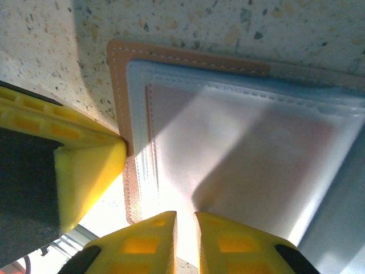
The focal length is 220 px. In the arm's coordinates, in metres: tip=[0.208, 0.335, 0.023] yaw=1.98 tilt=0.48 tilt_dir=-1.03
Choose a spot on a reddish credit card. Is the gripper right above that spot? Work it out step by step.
Reddish credit card: at (308, 134)
Spot straight below the gripper: (192, 212)
Gap right in the picture ~ 0.035 m
Gap up in the picture ~ 0.048 m
Picture right, in the arm's axes = (cos(yaw), sin(yaw)) = (cos(1.98), sin(1.98)) = (-0.398, 0.917)
Picture up, in the arm's axes = (-sin(yaw), cos(yaw)) = (-0.917, -0.398)
Move = gap right * picture right + gap up * picture up = 0.035 * (-0.398, 0.917) + 0.048 * (-0.917, -0.398) = (-0.058, 0.013) m
New position = tip + move = (0.208, 0.335) + (-0.058, 0.013) = (0.150, 0.348) m
Length of the move = sqrt((-0.058)**2 + 0.013**2) = 0.059 m
Lined up (within 0.02 m)? 0.059 >= 0.02, so no
